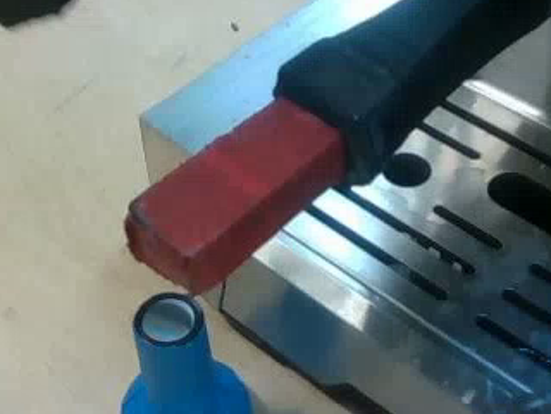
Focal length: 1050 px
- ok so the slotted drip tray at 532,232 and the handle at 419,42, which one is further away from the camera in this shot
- the slotted drip tray
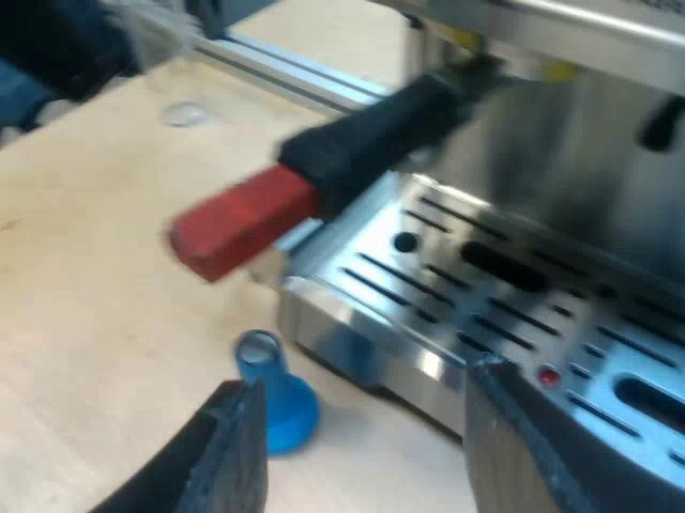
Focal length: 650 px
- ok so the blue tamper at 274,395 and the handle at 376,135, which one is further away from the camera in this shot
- the blue tamper
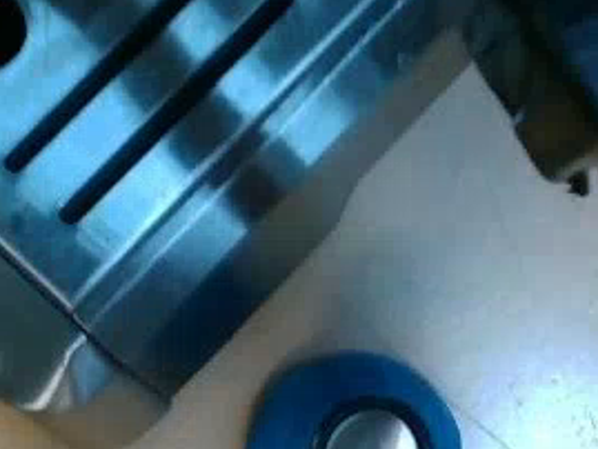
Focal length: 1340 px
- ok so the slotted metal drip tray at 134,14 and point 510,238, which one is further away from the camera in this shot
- point 510,238
